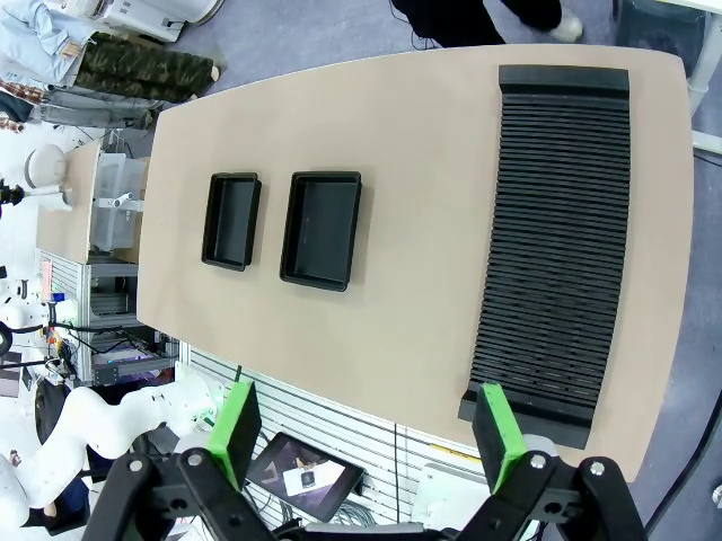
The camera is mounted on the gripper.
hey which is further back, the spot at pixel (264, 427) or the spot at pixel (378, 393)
the spot at pixel (264, 427)

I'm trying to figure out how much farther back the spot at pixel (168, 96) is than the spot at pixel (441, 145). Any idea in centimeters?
~151.2 centimeters

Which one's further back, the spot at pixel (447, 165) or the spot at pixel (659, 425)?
the spot at pixel (659, 425)

